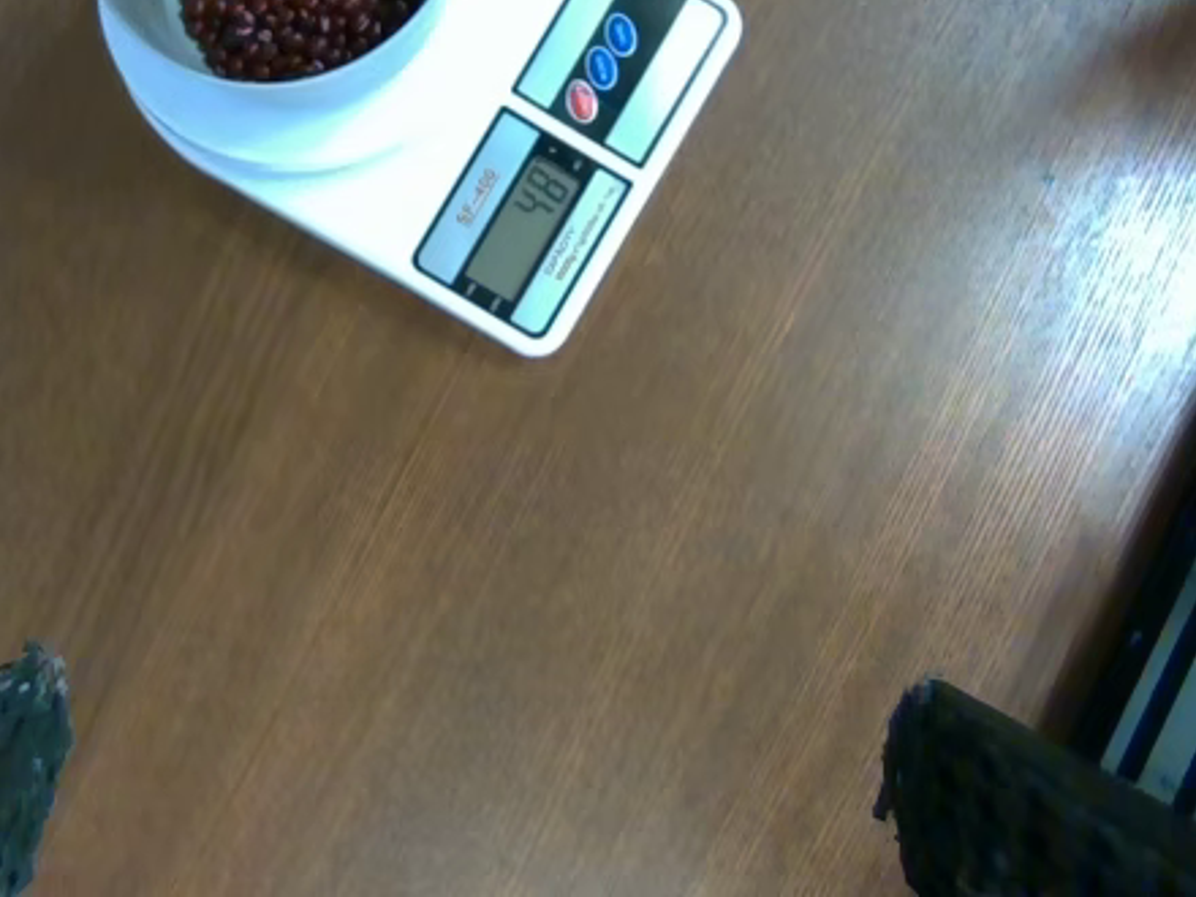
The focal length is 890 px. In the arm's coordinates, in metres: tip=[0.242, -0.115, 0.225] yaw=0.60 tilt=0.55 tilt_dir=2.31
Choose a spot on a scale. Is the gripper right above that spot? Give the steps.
Scale: pixel (474, 175)
Where the gripper would land: (542, 557)
Offset right in the image ≈ -0.025 m
Offset up in the image ≈ 0.138 m
Image right, in the arm's axes = (cos(yaw), sin(yaw)) = (cos(0.60), sin(0.60)) = (0.825, 0.565)
Image up, in the arm's axes = (-sin(yaw), cos(yaw)) = (-0.565, 0.825)
Move = offset right · image right + offset up · image up = -0.025 · (0.825, 0.565) + 0.138 · (-0.565, 0.825) = (-0.099, 0.100) m
Goal = tip + move = (0.242, -0.115) + (-0.099, 0.100) = (0.143, -0.015) m
Distance to move = √((-0.099)² + 0.100²) = 0.141 m
Lined up (within 0.02 m)? 0.141 ≥ 0.02, so no
